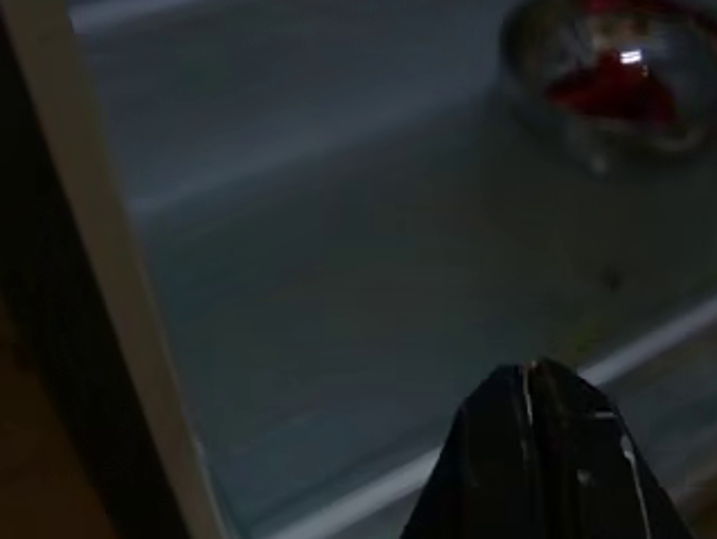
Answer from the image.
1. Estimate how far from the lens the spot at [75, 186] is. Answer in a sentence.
Measured from the camera, the spot at [75, 186] is 264 mm away.
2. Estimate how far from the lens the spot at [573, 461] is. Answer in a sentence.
Measured from the camera, the spot at [573, 461] is 81 mm away.
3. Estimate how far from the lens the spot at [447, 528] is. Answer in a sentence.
Measured from the camera, the spot at [447, 528] is 76 mm away.
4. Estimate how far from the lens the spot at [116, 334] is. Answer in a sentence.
Measured from the camera, the spot at [116, 334] is 299 mm away.
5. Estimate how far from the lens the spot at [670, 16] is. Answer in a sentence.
Measured from the camera, the spot at [670, 16] is 570 mm away.
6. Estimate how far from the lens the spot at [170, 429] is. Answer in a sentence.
Measured from the camera, the spot at [170, 429] is 339 mm away.
